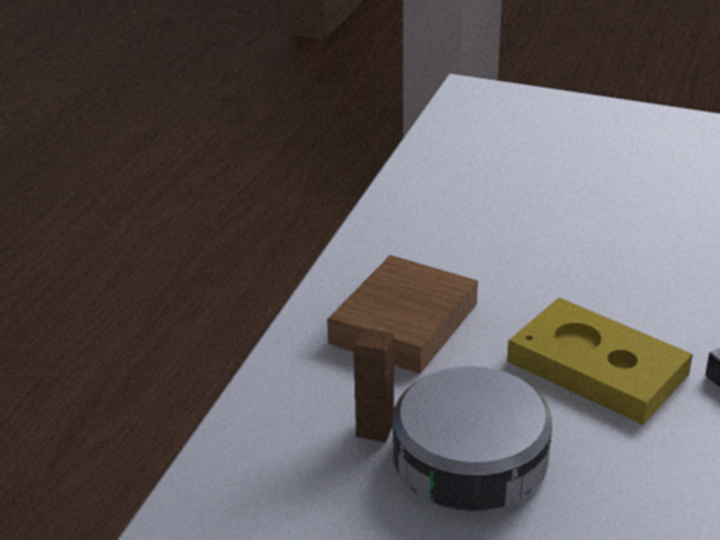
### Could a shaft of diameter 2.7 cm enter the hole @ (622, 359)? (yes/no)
no

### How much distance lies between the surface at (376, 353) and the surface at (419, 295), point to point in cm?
around 12.2 cm

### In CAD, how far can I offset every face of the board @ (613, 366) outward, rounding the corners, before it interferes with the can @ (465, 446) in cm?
around 4.1 cm

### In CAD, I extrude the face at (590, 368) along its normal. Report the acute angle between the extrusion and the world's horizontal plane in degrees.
around 90 degrees

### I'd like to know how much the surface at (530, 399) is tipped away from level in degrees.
around 0 degrees

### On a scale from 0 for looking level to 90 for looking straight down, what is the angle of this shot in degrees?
around 34 degrees

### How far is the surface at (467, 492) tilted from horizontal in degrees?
around 90 degrees

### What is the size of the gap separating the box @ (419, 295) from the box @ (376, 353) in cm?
around 4.6 cm

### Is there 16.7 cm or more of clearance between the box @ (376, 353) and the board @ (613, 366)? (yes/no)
no

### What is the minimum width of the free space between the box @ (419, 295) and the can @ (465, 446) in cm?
around 3.6 cm

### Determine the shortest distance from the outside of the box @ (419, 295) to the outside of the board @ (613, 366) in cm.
around 4.0 cm

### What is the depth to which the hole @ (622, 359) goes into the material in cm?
around 0.8 cm

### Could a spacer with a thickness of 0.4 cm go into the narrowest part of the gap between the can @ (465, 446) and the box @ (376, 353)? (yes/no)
yes

